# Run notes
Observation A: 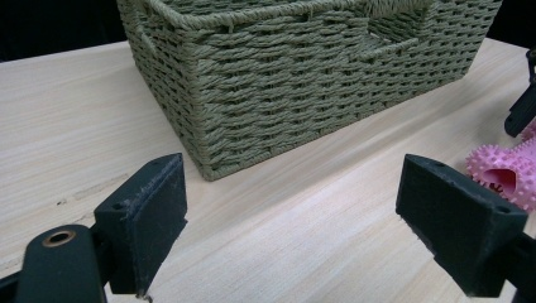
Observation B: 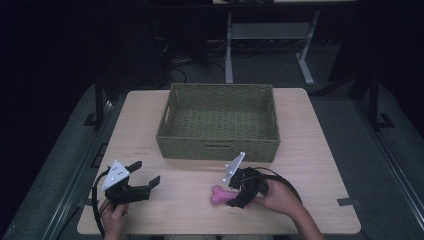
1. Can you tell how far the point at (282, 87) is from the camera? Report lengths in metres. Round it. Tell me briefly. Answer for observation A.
Around 0.21 metres.
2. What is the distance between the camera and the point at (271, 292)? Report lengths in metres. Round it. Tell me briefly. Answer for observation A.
Estimated at 0.16 metres.
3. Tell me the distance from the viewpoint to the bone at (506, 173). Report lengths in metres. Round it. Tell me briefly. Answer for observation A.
Estimated at 0.21 metres.
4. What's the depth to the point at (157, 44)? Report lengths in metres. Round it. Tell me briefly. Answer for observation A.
The point at (157, 44) sits about 0.21 metres away.
